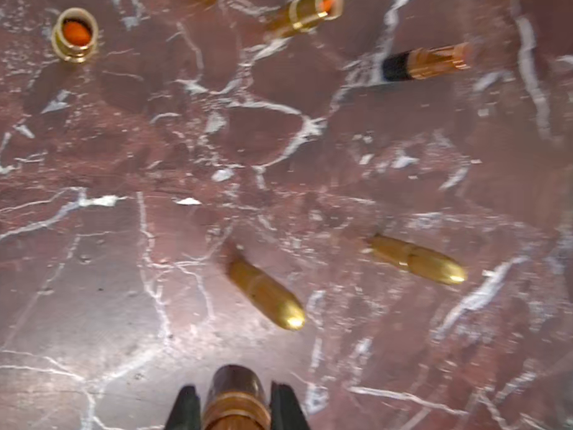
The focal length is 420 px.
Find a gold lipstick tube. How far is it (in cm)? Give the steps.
Position in the image: (428, 263)
Edges: (369, 242), (465, 277)
Apparent size = √((465 - 369)² + (277 - 242)²) = 102 px
Actual size ≈ 7.2 cm
Distance from the camera = focal length · actual size / apparent size = 420 · 7.2 / 102 = 29.6 cm
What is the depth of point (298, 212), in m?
0.30
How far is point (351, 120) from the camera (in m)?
0.31
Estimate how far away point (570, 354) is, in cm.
45.4
